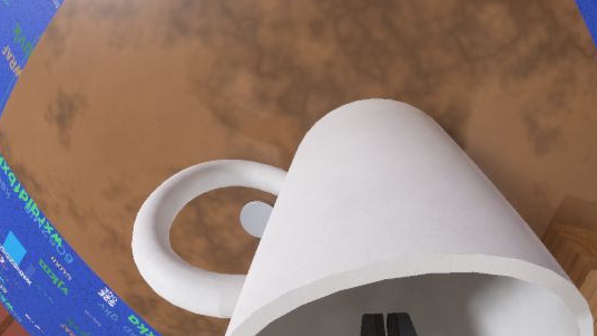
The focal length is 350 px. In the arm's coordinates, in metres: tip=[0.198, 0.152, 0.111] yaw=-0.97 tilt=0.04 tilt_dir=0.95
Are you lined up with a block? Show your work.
Block: at (594, 270)
Where the gripper would land: (370, 198)
Offset right in the image ≈ 0.100 m
Offset up in the image ≈ -0.020 m
Image right, in the arm's axes = (cos(yaw), sin(yaw)) = (cos(-0.97), sin(-0.97)) = (0.565, -0.825)
Image up, in the arm's axes = (-sin(yaw), cos(yaw)) = (0.825, 0.565)
Move = offset right × image right + offset up × image up = 0.100 × (0.565, -0.825) + (-0.020) × (0.825, 0.565) = (0.040, -0.094) m
New position = tip + move = (0.198, 0.152) + (0.040, -0.094) = (0.238, 0.058) m
Distance to move = √(0.040² + (-0.094)²) = 0.102 m
Lined up (within 0.02 m)? 0.102 ≥ 0.02, so no
